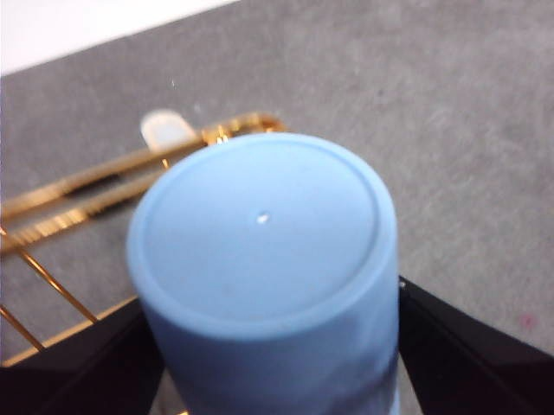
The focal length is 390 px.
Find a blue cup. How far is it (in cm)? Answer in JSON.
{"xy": [262, 259], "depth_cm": 7.8}
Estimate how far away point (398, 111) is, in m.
0.404
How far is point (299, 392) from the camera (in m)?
0.078
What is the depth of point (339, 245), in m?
0.078
